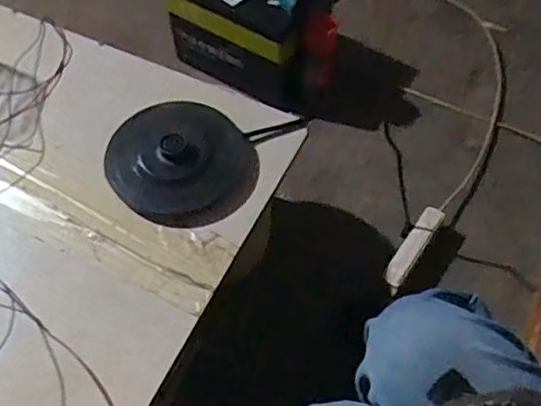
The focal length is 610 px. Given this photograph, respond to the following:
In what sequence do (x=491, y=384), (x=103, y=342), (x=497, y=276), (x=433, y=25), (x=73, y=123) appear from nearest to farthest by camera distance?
1. (x=491, y=384)
2. (x=103, y=342)
3. (x=73, y=123)
4. (x=497, y=276)
5. (x=433, y=25)

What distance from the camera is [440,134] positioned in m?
1.199

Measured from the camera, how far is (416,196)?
1.246m

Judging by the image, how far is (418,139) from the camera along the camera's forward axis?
120.9 centimetres

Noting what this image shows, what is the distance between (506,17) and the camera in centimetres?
136.4

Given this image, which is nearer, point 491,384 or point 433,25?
point 491,384

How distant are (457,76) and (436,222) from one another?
0.516 metres

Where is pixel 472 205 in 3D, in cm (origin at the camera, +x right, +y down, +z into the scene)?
(41.0, 0.4, 122.3)

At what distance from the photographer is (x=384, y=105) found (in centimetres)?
118.5

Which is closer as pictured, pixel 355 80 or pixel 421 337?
pixel 421 337

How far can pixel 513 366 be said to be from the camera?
48.1 centimetres

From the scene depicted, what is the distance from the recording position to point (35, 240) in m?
0.588

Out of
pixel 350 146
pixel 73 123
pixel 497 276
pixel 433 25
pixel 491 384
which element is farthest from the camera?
pixel 433 25

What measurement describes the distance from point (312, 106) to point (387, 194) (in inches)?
9.17

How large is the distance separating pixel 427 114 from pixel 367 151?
163 millimetres

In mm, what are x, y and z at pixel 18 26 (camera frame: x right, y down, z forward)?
(-292, -204, 709)

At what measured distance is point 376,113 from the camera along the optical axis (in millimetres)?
1187

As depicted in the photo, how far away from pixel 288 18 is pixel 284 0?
0.102 feet

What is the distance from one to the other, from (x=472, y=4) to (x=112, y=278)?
1.022m

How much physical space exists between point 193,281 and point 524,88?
1.089 m

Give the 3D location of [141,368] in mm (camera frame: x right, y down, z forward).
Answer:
(-110, 142, 527)

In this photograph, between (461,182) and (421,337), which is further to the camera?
(461,182)

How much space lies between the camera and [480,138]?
1188 mm
